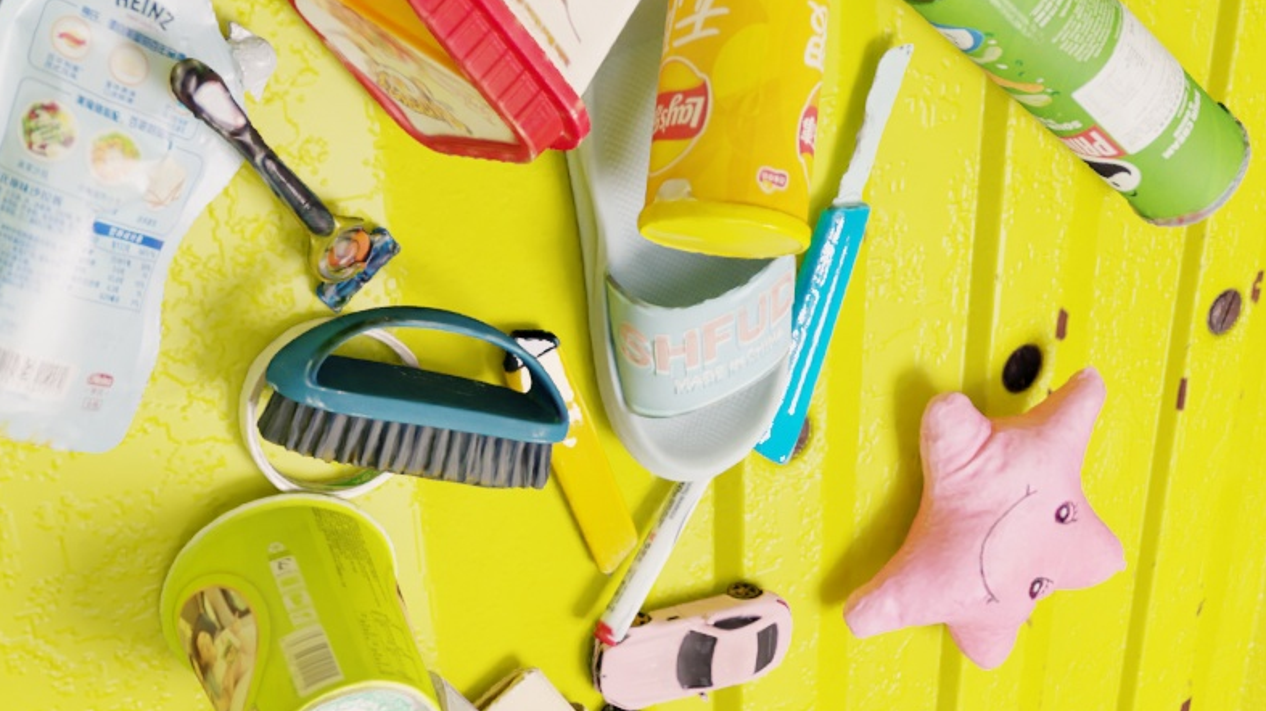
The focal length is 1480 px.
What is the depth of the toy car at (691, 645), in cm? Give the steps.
Edges: (593, 682), (792, 616)
Real span parallel to the image plane: about 11.5 cm
Span in the image = sqrt((792 - 593)^2 + (682 - 616)^2) = 210 px
Distance from the camera = focal length * real span / span in the image = 1480 * 11.5 / 210 = 81.0 cm
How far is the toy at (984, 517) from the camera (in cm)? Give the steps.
Edges: (971, 400), (971, 661)
Real span parallel to the image plane: about 15.2 cm
Span in the image = 661 - 400 = 261 px
Distance from the camera = focal length * real span / span in the image = 1480 * 15.2 / 261 = 86.2 cm
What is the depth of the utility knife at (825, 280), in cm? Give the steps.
Edges: (894, 45), (770, 460)
Real span parallel to the image plane: about 22.3 cm
Span in the image = sqrt((894 - 770)^2 + (460 - 45)^2) = 433 px
Distance from the camera = focal length * real span / span in the image = 1480 * 22.3 / 433 = 76.2 cm
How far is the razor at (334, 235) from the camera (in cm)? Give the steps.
Edges: (170, 80), (371, 281)
Real span parallel to the image plane: about 11.4 cm
Span in the image = sqrt((371 - 170)^2 + (281 - 80)^2) = 284 px
Distance from the camera = focal length * real span / span in the image = 1480 * 11.4 / 284 = 59.4 cm
